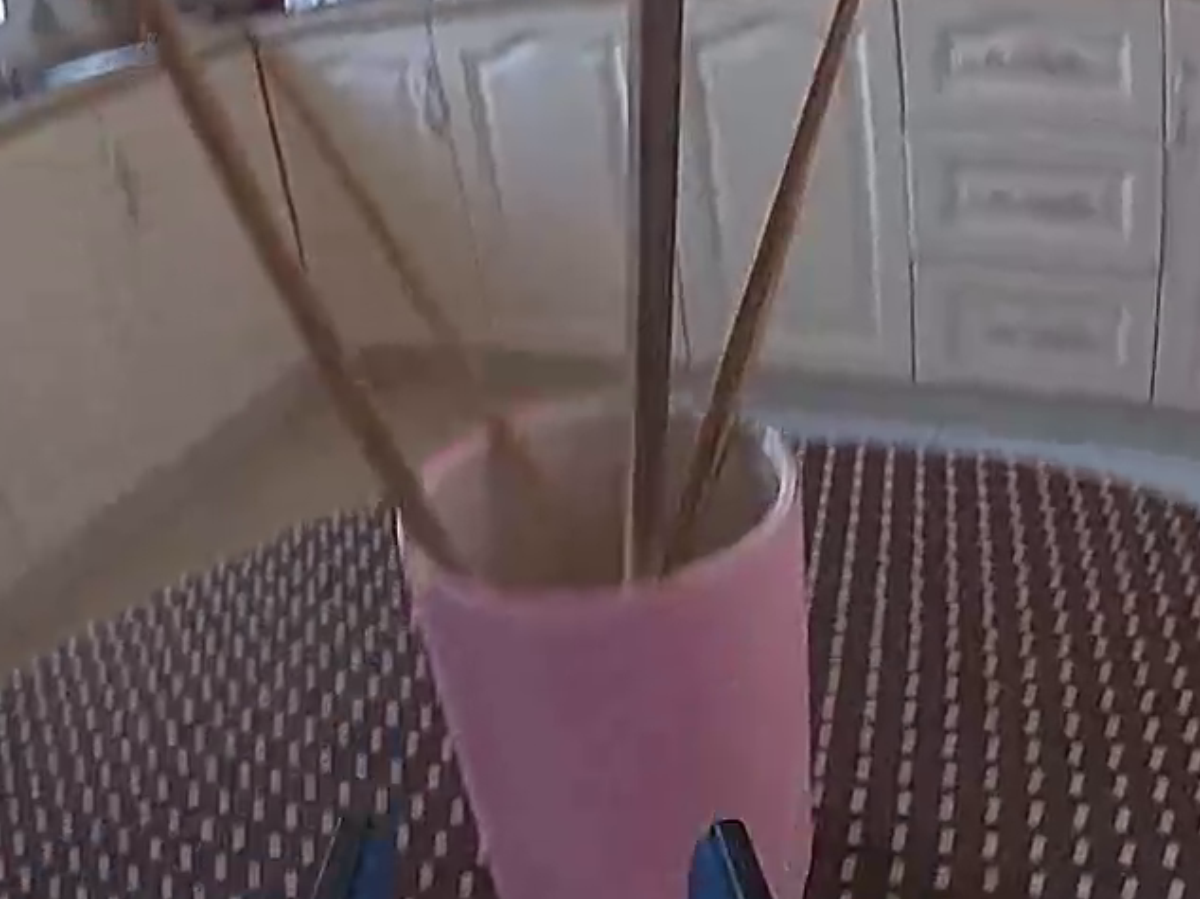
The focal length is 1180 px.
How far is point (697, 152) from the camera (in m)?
1.801
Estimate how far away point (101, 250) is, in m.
1.802
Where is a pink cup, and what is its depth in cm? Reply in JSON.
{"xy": [610, 714], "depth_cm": 21.4}
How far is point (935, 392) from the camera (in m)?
1.853
